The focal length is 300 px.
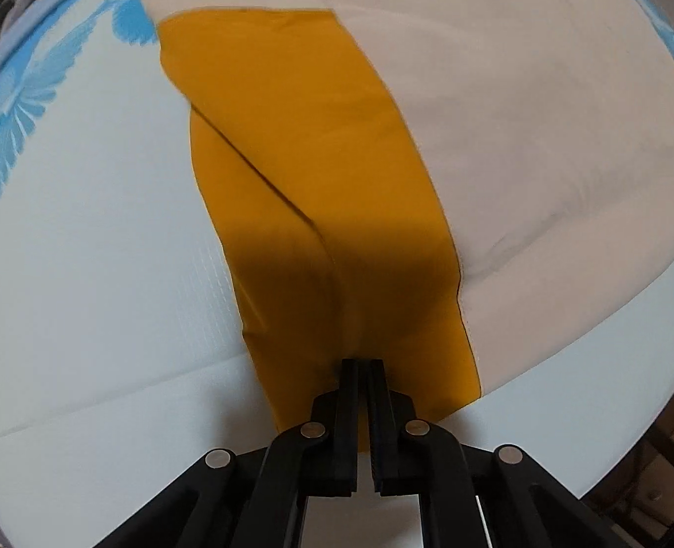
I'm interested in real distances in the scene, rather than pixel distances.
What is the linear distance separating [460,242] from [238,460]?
124mm

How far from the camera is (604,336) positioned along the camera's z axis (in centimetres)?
13.4

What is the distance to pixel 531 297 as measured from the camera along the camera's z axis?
0.441 feet

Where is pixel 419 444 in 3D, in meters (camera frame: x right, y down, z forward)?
(0.021, 0.044, 0.067)

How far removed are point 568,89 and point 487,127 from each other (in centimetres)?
7.9

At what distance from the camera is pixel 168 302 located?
0.429 ft

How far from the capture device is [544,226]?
13.6cm

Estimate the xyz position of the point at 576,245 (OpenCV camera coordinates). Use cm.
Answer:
(13.8, -1.9, 13.7)

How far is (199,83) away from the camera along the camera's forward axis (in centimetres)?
12.9

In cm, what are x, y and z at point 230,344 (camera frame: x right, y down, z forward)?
(-4.9, 3.1, 13.0)

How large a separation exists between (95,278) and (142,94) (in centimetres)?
11.7

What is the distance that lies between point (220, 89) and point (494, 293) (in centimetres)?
17.2

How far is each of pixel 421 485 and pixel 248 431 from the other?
0.311 ft

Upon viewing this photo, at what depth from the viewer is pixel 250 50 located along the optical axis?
0.414 ft

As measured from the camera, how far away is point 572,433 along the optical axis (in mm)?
127

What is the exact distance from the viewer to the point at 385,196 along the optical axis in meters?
0.129

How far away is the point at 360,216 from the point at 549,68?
0.163 m

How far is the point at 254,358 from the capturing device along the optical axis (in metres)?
0.125
